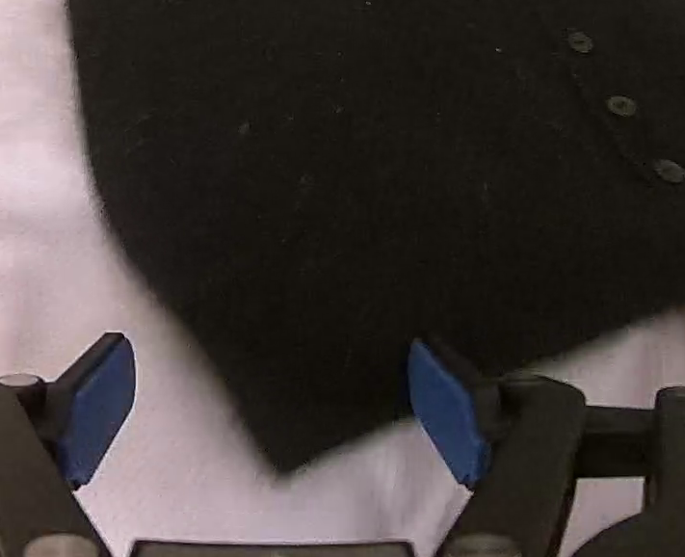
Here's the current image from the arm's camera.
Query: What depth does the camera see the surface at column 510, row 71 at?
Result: About 254 millimeters
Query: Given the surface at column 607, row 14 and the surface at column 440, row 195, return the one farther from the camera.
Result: The surface at column 607, row 14
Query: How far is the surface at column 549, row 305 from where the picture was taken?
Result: About 198 millimeters
